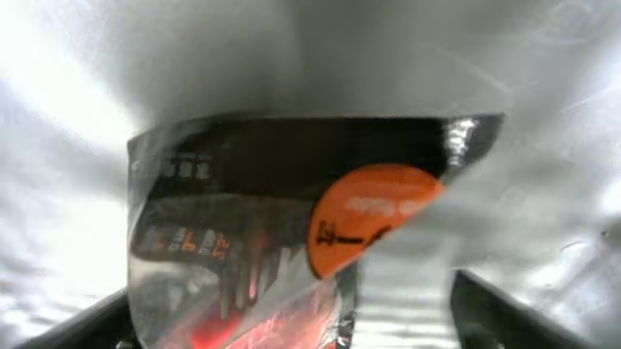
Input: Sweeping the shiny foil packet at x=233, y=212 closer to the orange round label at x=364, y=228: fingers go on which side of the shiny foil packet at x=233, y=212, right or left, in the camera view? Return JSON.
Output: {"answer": "left"}
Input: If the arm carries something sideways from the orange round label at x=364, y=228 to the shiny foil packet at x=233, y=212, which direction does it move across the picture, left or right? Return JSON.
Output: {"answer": "left"}
